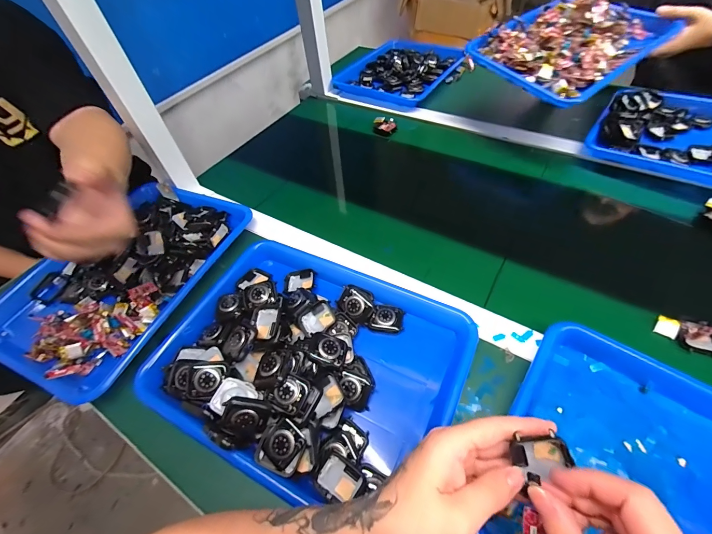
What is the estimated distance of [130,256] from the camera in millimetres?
471

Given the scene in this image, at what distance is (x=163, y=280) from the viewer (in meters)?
0.444

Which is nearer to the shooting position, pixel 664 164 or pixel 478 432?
pixel 478 432

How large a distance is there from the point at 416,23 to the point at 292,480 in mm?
1985

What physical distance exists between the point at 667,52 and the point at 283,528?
3.028 ft

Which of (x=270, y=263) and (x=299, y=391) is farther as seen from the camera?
(x=270, y=263)

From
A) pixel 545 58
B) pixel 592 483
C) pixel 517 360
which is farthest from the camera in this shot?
pixel 545 58

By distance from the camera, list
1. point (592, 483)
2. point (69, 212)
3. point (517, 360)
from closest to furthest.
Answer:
point (592, 483) → point (69, 212) → point (517, 360)

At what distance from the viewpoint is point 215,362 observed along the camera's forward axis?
346mm

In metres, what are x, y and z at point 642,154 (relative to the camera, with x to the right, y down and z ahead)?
(0.480, -0.187, 0.541)

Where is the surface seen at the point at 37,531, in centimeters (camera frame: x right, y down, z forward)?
(-89.4, 74.4, 90.4)

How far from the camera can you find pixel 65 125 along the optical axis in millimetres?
472

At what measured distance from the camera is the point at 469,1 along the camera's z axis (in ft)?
4.860

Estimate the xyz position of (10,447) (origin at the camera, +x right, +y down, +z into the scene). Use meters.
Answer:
(-1.097, 0.573, 1.023)

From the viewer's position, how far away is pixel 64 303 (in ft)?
1.483

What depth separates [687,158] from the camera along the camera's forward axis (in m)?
0.523

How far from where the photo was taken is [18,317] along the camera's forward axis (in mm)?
448

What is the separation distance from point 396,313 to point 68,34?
52.4cm

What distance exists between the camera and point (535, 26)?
616 millimetres

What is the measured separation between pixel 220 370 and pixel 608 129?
72.4cm

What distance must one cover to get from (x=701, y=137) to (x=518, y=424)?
679 mm

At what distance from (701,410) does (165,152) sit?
29.98 inches
